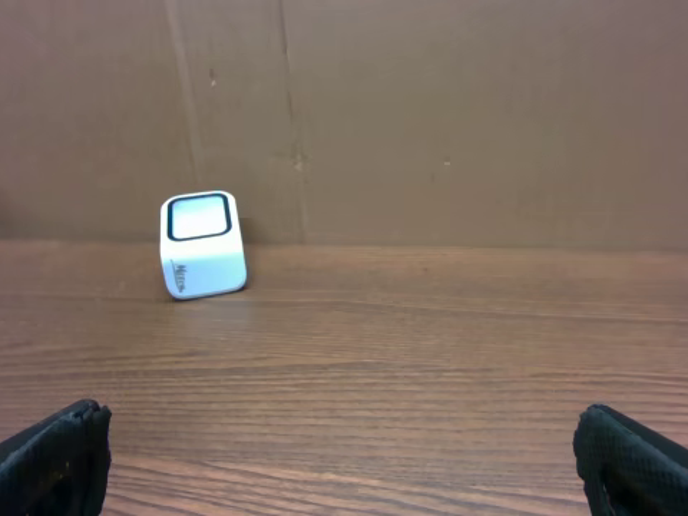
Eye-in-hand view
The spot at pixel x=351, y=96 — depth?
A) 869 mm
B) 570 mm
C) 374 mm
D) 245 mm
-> B)
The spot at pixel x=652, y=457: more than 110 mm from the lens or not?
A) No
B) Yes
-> A)
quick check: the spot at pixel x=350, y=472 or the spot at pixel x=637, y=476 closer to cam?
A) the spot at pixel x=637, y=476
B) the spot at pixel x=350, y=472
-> A)
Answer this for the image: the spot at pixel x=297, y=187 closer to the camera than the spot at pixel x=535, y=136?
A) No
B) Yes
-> A)
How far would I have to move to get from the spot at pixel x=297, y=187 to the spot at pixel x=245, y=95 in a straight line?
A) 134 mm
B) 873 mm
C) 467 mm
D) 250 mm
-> A)
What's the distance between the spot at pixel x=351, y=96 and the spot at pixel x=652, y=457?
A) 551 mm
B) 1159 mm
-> A)
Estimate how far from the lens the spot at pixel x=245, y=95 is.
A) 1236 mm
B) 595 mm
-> B)
